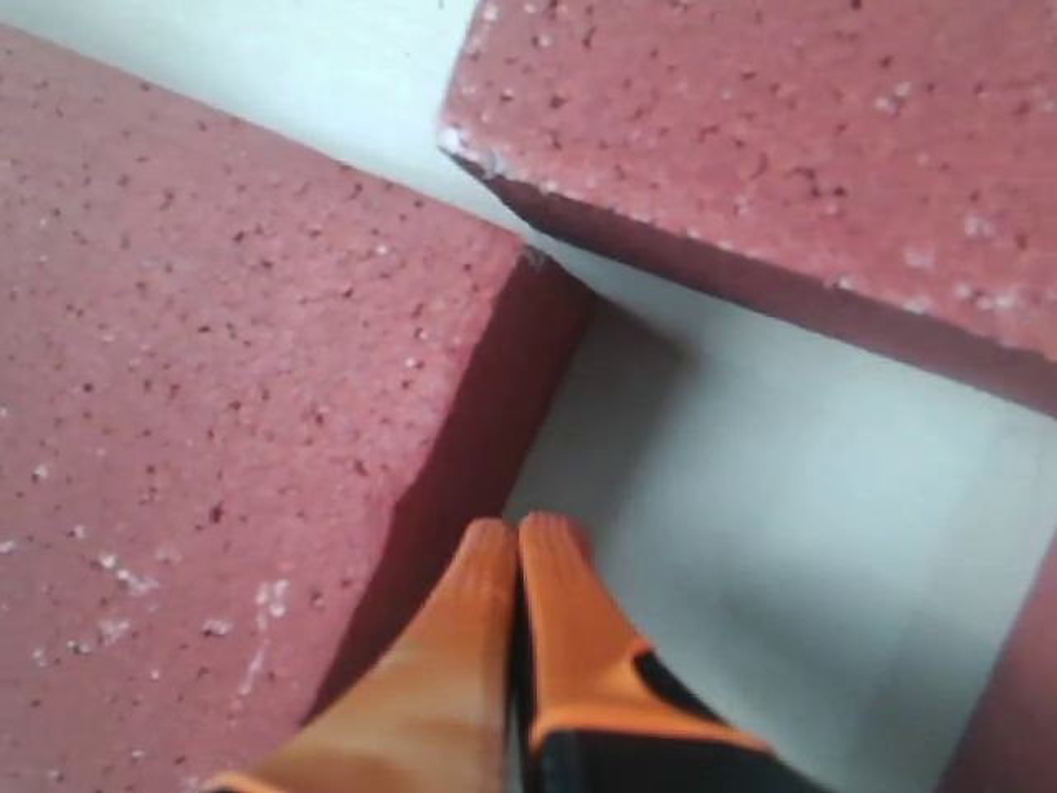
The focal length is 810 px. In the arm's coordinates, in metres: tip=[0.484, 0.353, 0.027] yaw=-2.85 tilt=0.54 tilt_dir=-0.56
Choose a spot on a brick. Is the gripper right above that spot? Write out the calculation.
Brick: pixel (281, 367)
Going straight down, the gripper lands at: (601, 532)
Error right in the picture ~ -0.035 m
Error up in the picture ~ 0.030 m
Picture right, in the arm's axes = (cos(yaw), sin(yaw)) = (cos(-2.85), sin(-2.85)) = (-0.958, -0.287)
Picture up, in the arm's axes = (-sin(yaw), cos(yaw)) = (0.287, -0.958)
Move = error right * picture right + error up * picture up = -0.035 * (-0.958, -0.287) + 0.030 * (0.287, -0.958) = (0.042, -0.019) m
New position = tip + move = (0.484, 0.353) + (0.042, -0.019) = (0.526, 0.334) m
Distance to move = sqrt(0.042**2 + (-0.019)**2) = 0.046 m
Lined up (within 0.02 m)? 0.046 >= 0.02, so no
